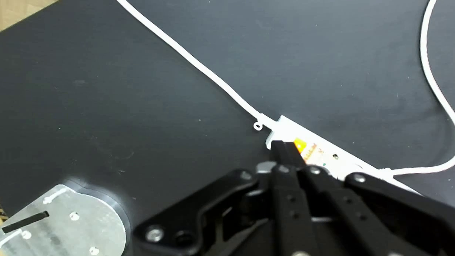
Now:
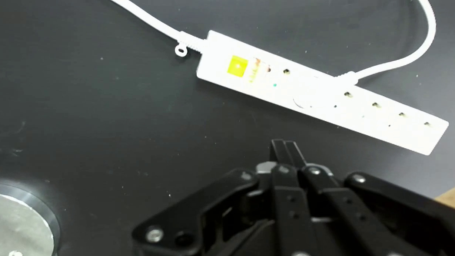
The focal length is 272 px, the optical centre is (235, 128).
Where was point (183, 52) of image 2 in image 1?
[259, 127]
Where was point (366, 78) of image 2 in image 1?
[401, 175]
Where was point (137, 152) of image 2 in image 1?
hidden
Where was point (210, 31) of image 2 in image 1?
[281, 116]
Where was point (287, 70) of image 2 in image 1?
[336, 155]
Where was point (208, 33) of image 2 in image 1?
[280, 117]
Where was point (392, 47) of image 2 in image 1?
[428, 152]
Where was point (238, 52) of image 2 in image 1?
[300, 136]
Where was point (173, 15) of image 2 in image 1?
[257, 100]
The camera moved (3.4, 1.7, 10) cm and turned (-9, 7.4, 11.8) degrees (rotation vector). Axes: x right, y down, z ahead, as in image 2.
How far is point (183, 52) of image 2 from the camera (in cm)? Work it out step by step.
In image 1: (259, 127)
Lens distortion: small
Corrected for the turn = (259, 127) rotated by (9, -7.4, -11.8) degrees = (219, 83)
Disparity in x = 219 - 183 = 36 px
Pixels from centre = 219 - 235 = -16 px
Depth = (focal length · move right - pixels from centre · move ahead) / disparity = (272 · 3.4 - (-16) · 10) / 36 = (924.8 - (-160)) / 36 = 1084.8 / 36 = 30.1 cm
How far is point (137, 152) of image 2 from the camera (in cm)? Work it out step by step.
In image 1: hidden, so can't triangulate
Estimated depth ≈ 35.6 cm
